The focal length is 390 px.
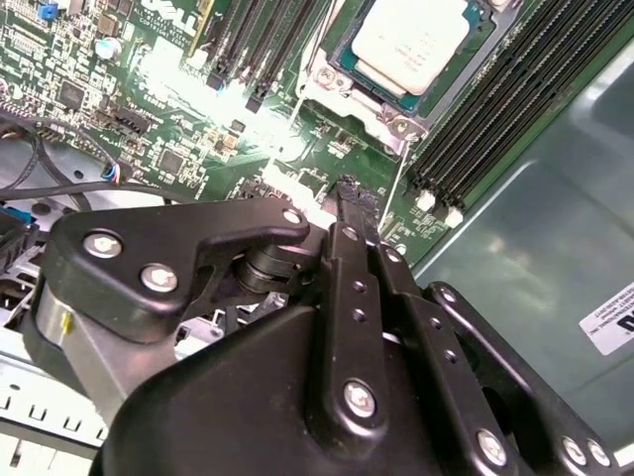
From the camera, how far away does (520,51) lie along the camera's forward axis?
18.7cm

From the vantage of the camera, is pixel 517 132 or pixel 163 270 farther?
pixel 517 132

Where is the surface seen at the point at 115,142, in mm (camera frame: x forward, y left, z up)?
(217, 111, 52)

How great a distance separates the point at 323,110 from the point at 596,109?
134 millimetres

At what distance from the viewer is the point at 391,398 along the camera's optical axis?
0.245ft

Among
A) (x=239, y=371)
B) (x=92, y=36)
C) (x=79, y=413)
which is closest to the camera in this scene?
(x=239, y=371)

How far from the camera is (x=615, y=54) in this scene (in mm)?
188

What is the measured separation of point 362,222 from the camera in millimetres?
140

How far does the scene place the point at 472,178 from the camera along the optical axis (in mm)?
221

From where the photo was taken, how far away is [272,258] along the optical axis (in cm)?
10.8

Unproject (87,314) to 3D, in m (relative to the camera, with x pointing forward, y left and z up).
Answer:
(0.068, 0.040, -0.014)

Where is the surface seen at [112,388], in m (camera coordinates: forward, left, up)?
(0.062, 0.032, -0.024)

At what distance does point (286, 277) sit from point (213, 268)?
2.3 cm

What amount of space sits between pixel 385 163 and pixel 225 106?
0.302ft

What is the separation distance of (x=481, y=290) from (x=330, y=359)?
0.508 feet

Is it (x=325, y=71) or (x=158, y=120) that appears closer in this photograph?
(x=325, y=71)

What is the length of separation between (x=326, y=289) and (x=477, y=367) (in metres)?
0.048

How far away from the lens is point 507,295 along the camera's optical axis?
0.600 feet

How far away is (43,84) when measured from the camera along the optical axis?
0.201m

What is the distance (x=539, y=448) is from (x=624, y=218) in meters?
0.112

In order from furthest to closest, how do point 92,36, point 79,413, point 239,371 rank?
1. point 79,413
2. point 92,36
3. point 239,371

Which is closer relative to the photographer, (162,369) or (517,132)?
(162,369)

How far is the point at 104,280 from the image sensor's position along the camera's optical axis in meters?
0.064
